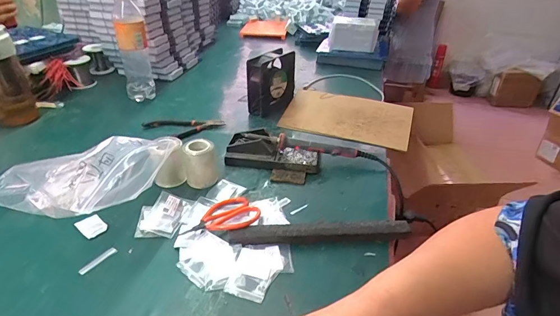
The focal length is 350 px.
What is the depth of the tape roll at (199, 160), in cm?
56.5
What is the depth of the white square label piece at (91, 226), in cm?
49.5
